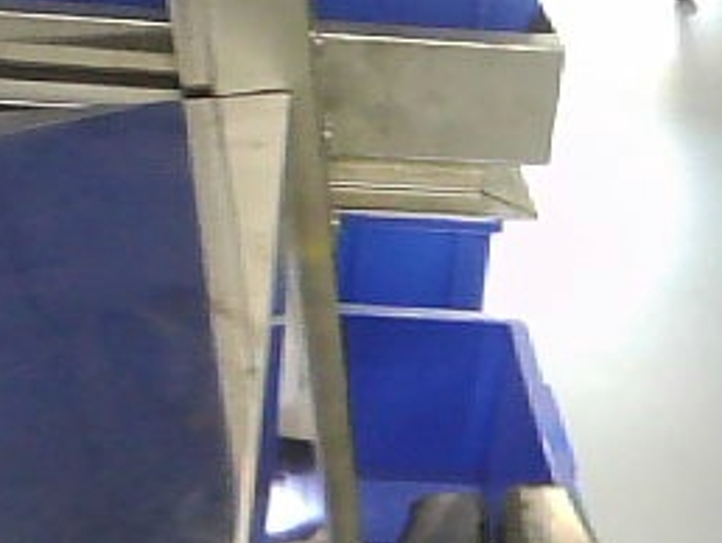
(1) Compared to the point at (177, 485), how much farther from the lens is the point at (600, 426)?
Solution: 4.5 ft.
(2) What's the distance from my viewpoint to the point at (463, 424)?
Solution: 4.4 ft.
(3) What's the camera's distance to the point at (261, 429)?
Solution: 1.4 ft.
